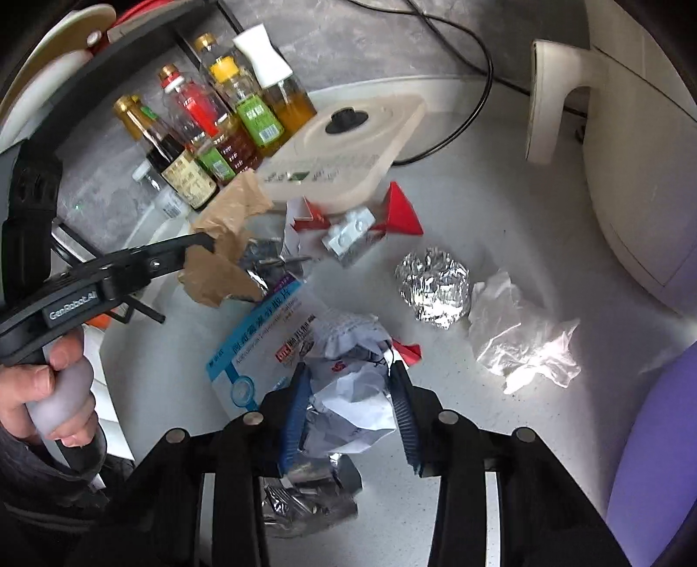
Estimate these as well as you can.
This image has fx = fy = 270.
In this shot, the vertical image direction of the blister pack with respect to the crumpled white wrapper is up.
With the crumpled white wrapper as reference, camera depth of the blister pack: farther.
